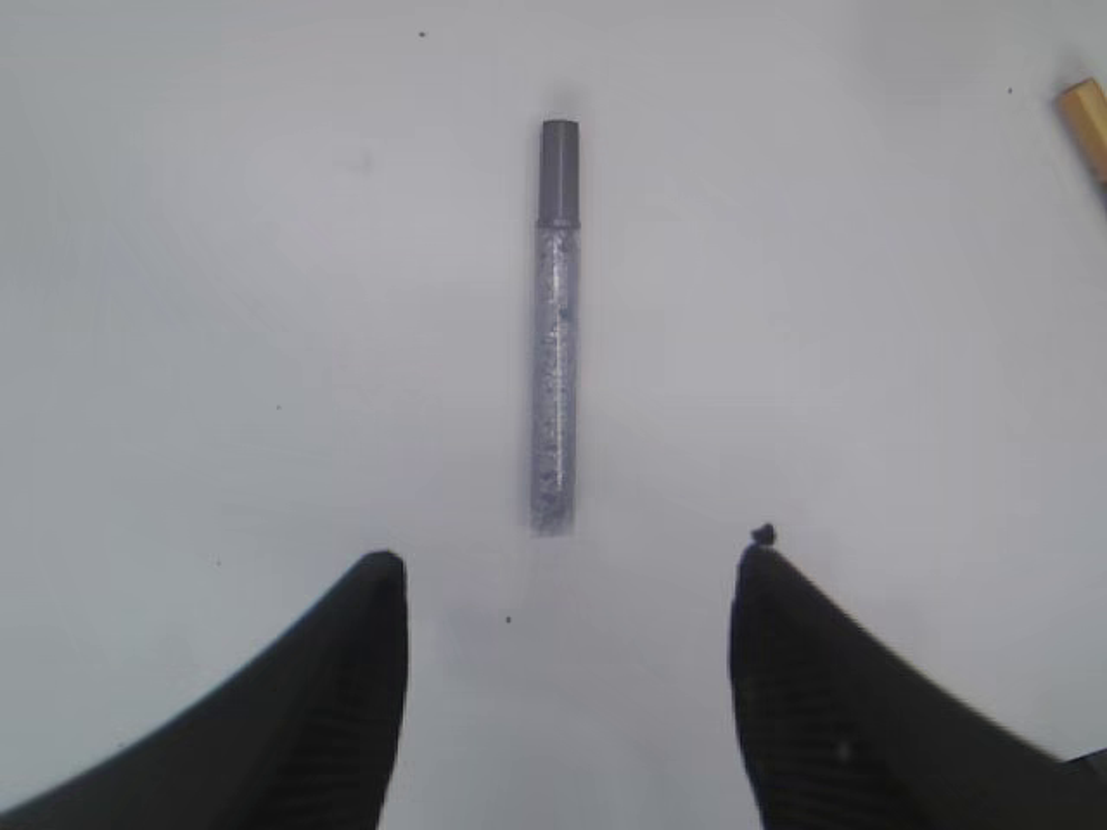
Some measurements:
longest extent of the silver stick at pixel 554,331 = 5.0 in
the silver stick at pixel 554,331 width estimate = 0.6 in
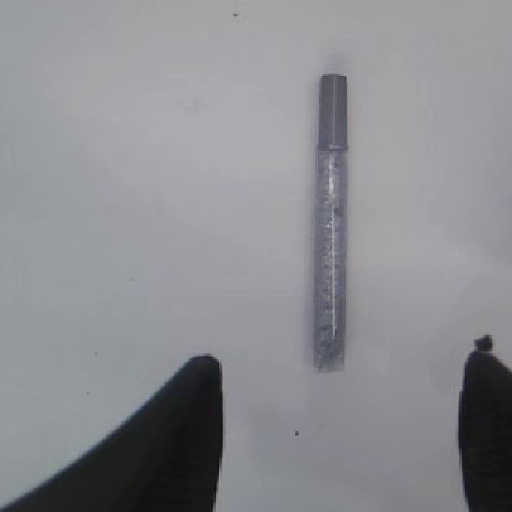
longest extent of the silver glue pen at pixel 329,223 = 5.0 in
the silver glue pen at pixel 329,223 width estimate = 0.5 in
